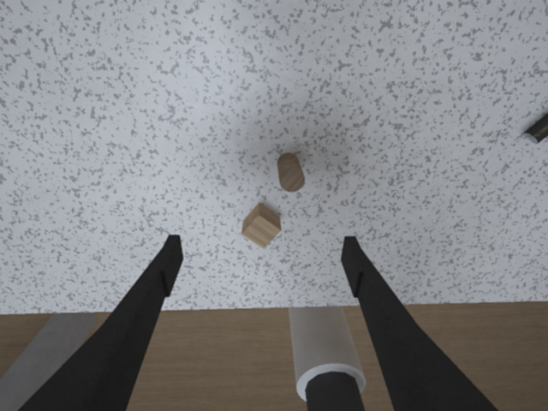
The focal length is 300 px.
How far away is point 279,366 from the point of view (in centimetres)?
168.8

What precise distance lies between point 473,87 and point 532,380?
2.407 meters

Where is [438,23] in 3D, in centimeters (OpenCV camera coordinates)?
(12.2, -13.6, 22.3)

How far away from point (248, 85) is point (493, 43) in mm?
191

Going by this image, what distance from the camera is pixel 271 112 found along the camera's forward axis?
247 millimetres

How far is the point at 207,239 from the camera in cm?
30.0

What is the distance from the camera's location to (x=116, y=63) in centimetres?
22.6

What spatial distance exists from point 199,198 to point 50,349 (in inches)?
52.44

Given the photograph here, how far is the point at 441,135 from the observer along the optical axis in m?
0.261

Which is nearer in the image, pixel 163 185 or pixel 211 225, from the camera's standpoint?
pixel 163 185

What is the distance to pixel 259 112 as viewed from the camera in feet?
0.808

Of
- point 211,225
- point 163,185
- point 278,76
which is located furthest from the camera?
point 211,225

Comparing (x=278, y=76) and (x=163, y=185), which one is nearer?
(x=278, y=76)

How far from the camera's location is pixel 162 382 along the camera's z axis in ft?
5.630

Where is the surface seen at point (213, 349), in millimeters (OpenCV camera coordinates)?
(-333, 786, 1606)

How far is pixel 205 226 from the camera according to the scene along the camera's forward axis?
0.961ft

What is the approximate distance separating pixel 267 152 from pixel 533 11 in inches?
8.80
